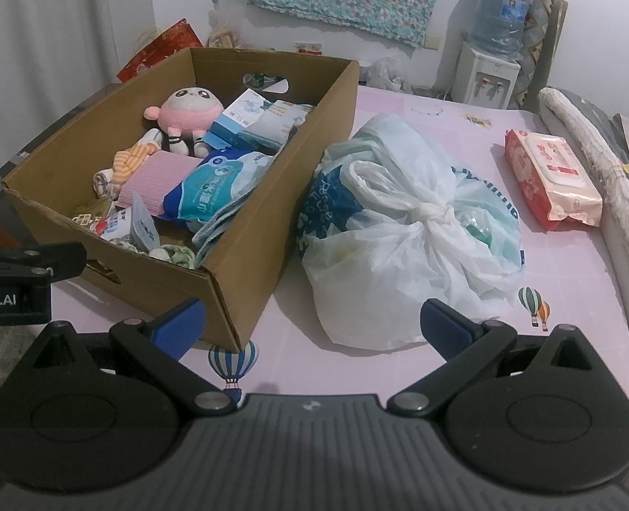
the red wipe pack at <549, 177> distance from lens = 36.1 centimetres
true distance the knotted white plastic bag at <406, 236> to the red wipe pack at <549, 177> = 28.4 centimetres
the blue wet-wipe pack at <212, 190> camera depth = 31.5 centimetres
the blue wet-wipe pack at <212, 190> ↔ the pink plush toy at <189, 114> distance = 16.5 centimetres
